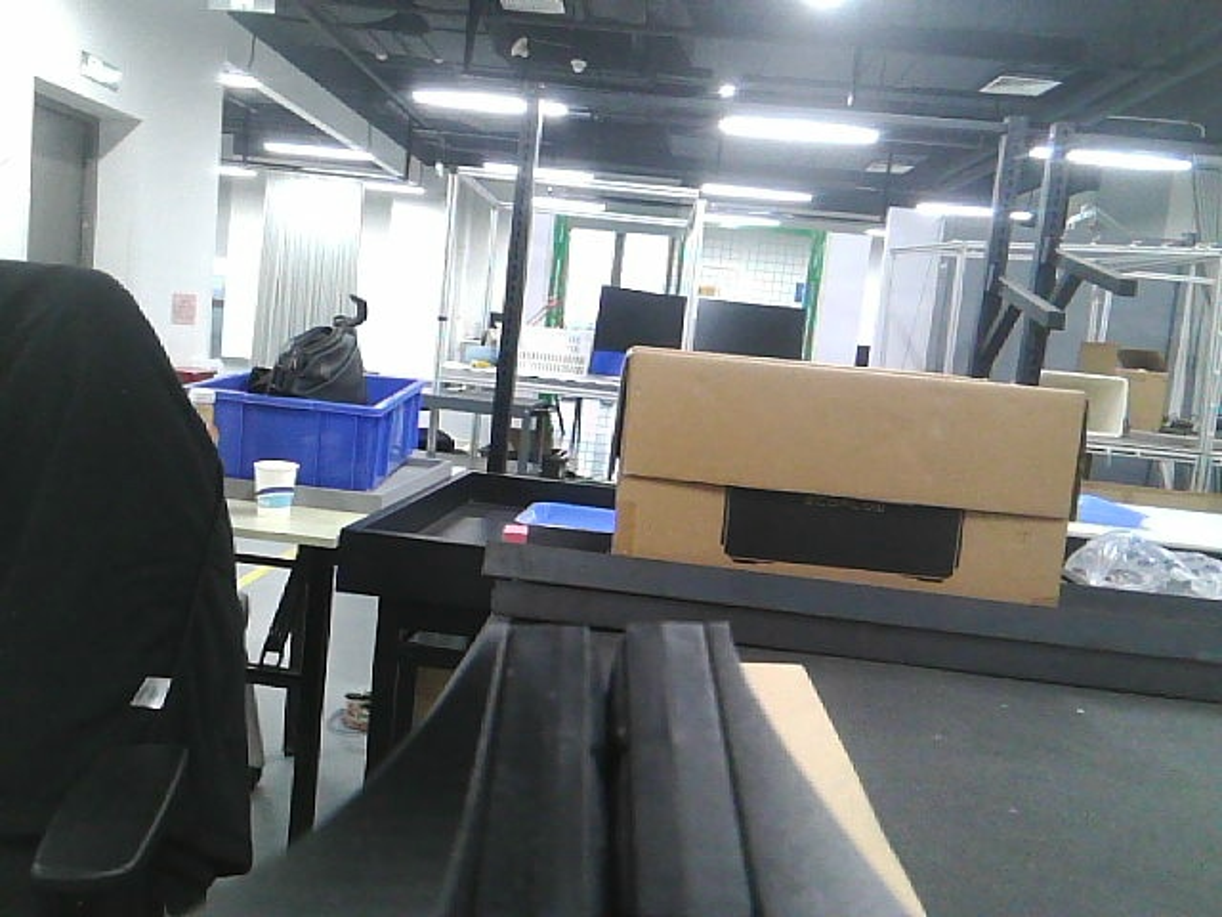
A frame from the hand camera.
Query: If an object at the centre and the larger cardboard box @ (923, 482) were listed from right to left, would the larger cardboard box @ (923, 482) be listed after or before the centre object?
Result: Before
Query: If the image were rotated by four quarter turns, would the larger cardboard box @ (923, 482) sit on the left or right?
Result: Right
